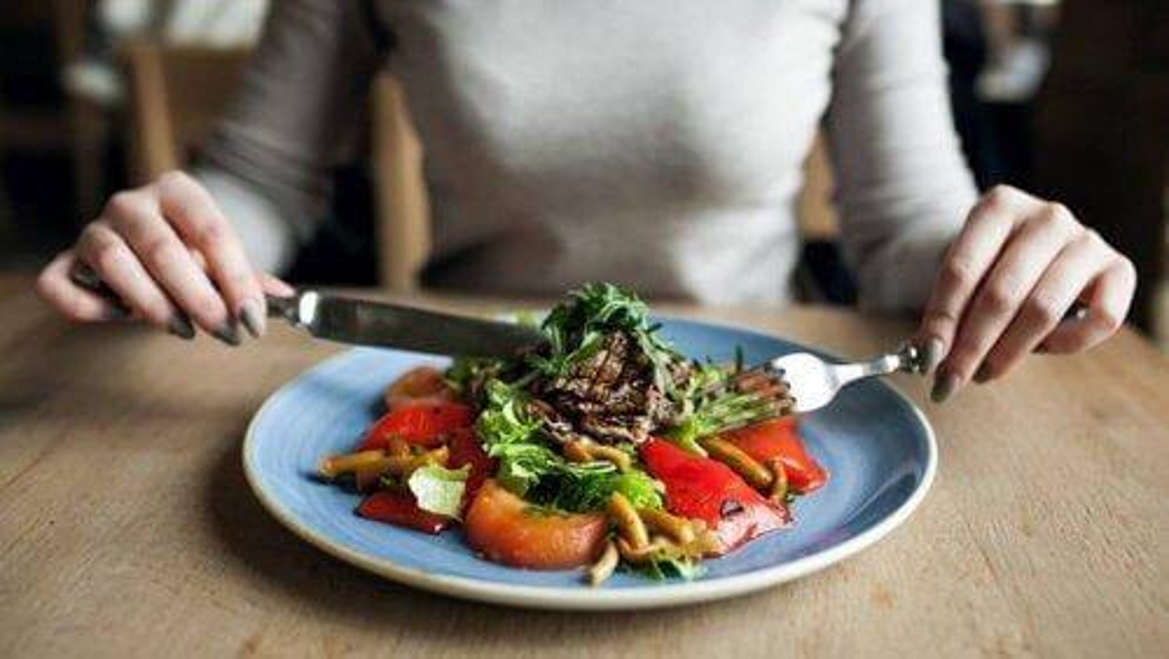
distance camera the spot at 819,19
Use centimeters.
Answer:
Close to 100.0 centimeters.
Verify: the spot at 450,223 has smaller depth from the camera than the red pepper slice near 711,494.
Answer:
No.
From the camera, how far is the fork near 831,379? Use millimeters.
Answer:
Roughly 767 millimeters from the viewpoint.
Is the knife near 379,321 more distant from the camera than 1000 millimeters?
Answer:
No.
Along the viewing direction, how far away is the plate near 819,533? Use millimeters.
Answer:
About 679 millimeters from the camera.
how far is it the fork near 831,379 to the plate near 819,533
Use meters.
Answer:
roughly 0.105 meters
